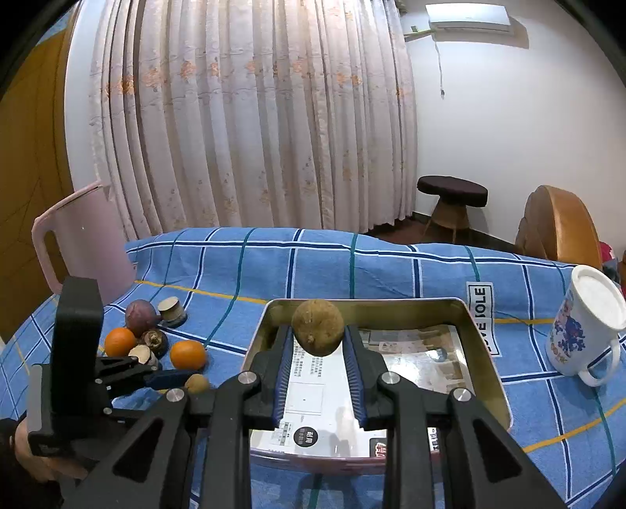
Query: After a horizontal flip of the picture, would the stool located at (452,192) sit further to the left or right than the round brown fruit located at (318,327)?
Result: Left
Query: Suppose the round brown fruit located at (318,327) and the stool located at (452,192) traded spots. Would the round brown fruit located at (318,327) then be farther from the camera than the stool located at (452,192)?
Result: Yes
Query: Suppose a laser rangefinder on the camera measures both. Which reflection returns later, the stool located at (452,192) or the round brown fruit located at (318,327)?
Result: The stool
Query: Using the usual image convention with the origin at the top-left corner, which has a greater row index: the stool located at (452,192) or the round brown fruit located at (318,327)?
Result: The round brown fruit
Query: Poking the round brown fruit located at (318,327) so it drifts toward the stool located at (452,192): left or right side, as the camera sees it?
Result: Left
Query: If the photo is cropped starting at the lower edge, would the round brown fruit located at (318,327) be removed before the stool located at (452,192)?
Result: Yes
